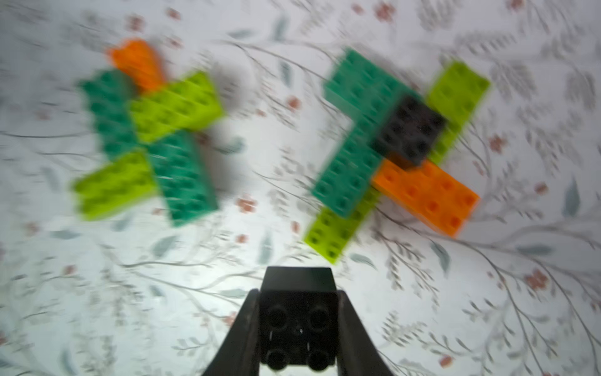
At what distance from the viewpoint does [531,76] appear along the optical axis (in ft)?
0.576

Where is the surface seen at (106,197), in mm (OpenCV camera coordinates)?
(-148, 10, 162)

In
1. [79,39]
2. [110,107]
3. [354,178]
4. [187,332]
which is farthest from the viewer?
[79,39]

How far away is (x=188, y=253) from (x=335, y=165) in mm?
152

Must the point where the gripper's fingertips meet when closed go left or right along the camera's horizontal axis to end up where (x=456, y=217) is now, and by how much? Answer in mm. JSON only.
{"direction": "right", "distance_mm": 103}

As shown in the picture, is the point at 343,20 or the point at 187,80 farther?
the point at 343,20

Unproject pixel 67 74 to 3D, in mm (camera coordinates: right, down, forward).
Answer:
(-230, -102, 209)

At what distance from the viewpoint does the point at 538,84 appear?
6.88 inches

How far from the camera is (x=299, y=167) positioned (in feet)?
0.616

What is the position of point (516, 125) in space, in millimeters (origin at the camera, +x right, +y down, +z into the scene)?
(183, -45, 175)

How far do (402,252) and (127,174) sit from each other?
229 millimetres

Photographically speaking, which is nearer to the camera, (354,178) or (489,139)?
(354,178)

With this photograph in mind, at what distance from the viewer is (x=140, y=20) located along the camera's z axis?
0.205 metres

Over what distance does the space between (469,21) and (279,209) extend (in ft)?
0.737

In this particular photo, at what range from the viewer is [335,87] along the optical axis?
15.0cm

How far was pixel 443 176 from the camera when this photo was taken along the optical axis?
0.459 ft

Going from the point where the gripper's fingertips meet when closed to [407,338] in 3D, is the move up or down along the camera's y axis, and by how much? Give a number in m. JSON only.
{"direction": "down", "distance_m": 0.070}

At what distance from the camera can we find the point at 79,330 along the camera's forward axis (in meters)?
0.196

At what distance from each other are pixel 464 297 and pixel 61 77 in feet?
1.375

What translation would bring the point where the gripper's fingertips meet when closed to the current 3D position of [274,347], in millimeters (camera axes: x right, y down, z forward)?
(-10, 9, -13)

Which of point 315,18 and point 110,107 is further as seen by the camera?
point 315,18

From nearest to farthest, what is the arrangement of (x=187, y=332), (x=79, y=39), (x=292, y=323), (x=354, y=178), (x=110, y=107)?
(x=292, y=323), (x=354, y=178), (x=110, y=107), (x=187, y=332), (x=79, y=39)

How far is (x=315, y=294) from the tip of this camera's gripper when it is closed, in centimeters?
1.6

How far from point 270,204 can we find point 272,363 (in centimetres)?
11.8

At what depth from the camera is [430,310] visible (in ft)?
0.571

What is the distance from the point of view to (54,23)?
0.696 feet

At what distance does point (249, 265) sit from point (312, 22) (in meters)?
0.214
